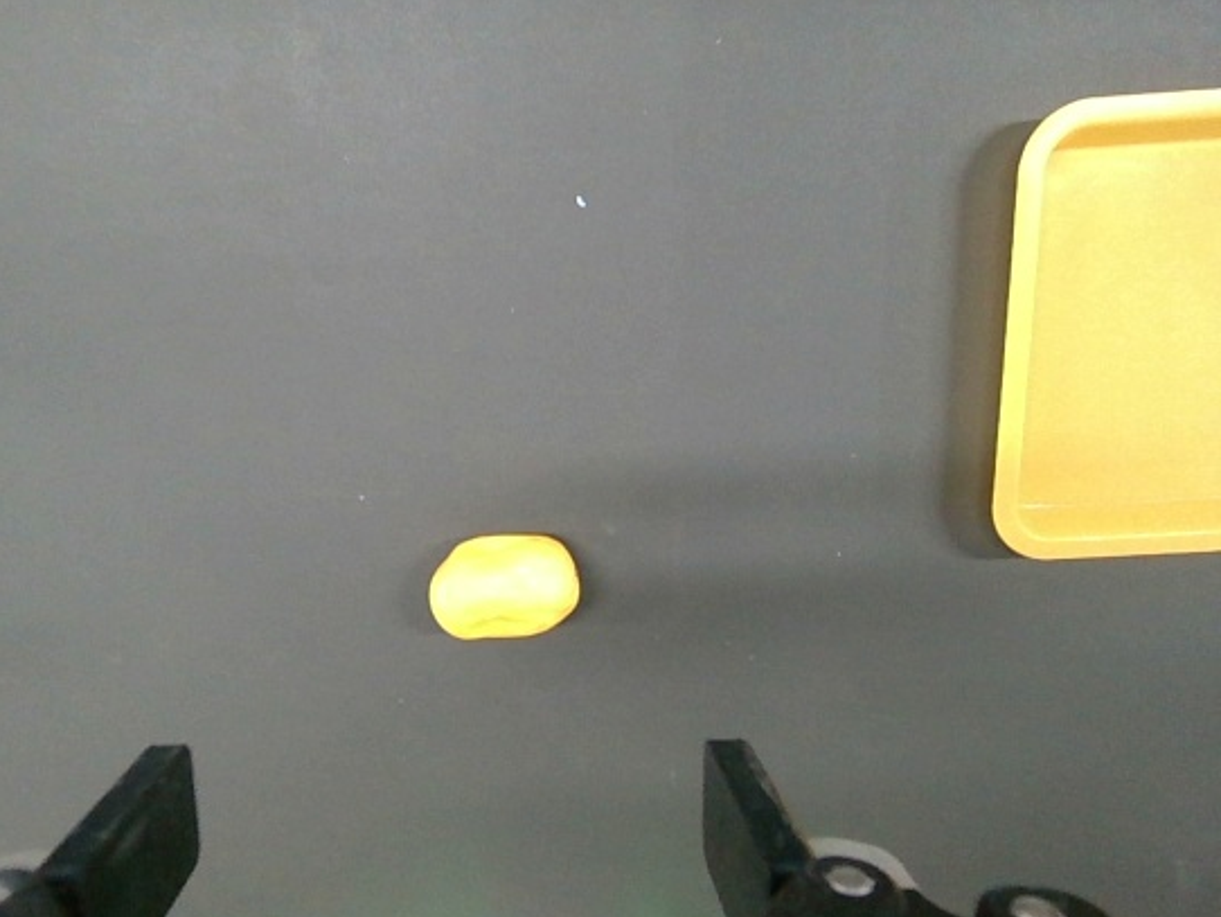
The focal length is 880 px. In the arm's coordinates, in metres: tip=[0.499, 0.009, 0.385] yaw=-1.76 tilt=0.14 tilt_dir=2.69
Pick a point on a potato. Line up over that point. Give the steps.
Potato: at (503, 589)
Spot straight below the gripper: (512, 431)
Gap right in the picture ≈ -0.005 m
Gap up in the picture ≈ -0.084 m
Picture right, in the arm's axes = (cos(yaw), sin(yaw)) = (cos(-1.76), sin(-1.76)) = (-0.188, -0.982)
Picture up, in the arm's axes = (-sin(yaw), cos(yaw)) = (0.982, -0.188)
Move = gap right × picture right + gap up × picture up = -0.005 × (-0.188, -0.982) + (-0.084) × (0.982, -0.188) = (-0.082, 0.021) m
Goal = tip + move = (0.499, 0.009) + (-0.082, 0.021) = (0.417, 0.030) m
Distance to move = √((-0.082)² + 0.021²) = 0.085 m
Lined up to begin with (within 0.02 m)? 0.085 ≥ 0.02, so no
